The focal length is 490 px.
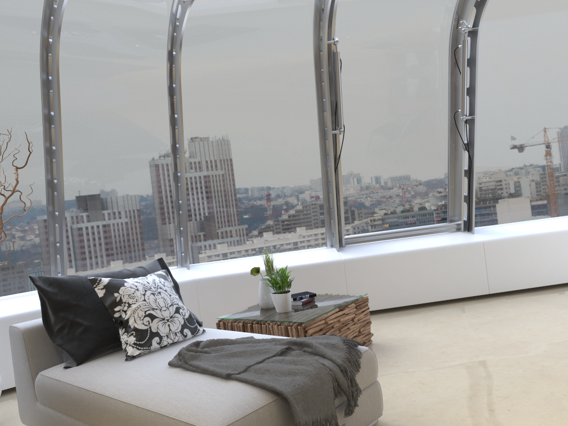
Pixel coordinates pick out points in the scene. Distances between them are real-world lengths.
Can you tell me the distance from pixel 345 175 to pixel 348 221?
20.9 inches

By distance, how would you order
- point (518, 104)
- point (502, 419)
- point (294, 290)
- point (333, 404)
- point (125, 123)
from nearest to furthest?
point (333, 404)
point (502, 419)
point (125, 123)
point (294, 290)
point (518, 104)

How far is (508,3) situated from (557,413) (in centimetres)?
413

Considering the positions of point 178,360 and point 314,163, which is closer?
point 178,360

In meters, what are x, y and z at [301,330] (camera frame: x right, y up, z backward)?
(0.12, -0.83, -3.45)

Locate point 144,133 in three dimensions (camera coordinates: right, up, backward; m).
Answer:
(-1.39, 0.79, -4.91)

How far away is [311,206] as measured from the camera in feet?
18.1

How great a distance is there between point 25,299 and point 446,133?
4.55 m

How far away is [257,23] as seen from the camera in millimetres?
4784

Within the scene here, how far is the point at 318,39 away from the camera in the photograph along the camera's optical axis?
494 centimetres

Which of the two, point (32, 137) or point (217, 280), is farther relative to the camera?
point (217, 280)

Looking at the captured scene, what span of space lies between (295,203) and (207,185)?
99cm

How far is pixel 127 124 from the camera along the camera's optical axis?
4.79 m

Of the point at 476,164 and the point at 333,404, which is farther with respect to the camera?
the point at 476,164

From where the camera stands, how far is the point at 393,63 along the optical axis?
5191mm

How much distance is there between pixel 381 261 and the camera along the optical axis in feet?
17.0

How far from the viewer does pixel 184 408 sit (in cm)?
209

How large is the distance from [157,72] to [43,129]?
120 cm

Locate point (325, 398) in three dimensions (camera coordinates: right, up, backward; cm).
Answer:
(19, -84, -223)

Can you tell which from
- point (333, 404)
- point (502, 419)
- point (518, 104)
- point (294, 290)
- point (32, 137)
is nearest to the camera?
point (333, 404)

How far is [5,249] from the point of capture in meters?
4.36

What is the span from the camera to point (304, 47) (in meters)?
5.01

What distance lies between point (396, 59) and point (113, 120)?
2941 millimetres
